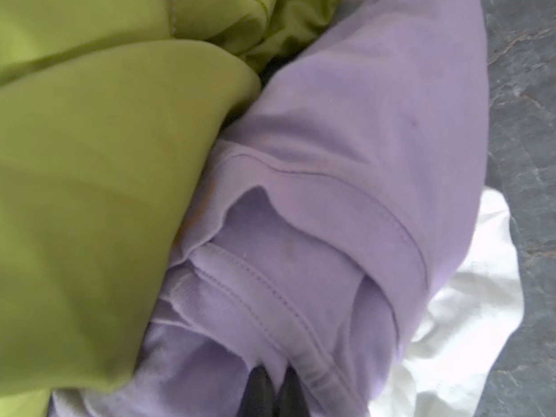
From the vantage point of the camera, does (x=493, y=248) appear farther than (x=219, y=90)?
Yes

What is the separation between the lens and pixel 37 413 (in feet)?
0.375

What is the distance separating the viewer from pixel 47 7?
0.073 meters

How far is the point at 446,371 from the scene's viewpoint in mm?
164

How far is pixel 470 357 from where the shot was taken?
0.162 metres

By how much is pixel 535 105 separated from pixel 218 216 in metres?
0.181

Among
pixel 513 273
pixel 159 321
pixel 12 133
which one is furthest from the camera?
pixel 513 273

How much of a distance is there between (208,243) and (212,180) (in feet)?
0.061

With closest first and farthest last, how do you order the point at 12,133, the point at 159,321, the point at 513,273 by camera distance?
the point at 12,133, the point at 159,321, the point at 513,273

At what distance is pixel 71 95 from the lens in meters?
0.071

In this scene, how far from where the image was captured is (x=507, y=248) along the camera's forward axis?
6.35 inches

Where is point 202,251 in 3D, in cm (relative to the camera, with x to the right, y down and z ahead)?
(-2.3, 1.2, 8.9)

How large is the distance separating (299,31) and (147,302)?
0.140m

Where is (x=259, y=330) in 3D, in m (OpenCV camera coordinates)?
(-0.005, 0.032, 0.084)

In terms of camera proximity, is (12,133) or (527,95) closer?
(12,133)

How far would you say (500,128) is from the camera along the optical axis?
0.167 metres

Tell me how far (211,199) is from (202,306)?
0.030 meters

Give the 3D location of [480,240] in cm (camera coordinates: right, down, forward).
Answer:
(10.8, 1.6, 16.3)

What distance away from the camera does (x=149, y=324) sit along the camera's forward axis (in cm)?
9.1

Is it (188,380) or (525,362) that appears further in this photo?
(525,362)

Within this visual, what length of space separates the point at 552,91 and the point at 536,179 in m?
0.044

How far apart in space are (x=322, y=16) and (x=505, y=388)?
0.709 ft

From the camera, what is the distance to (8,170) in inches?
2.53
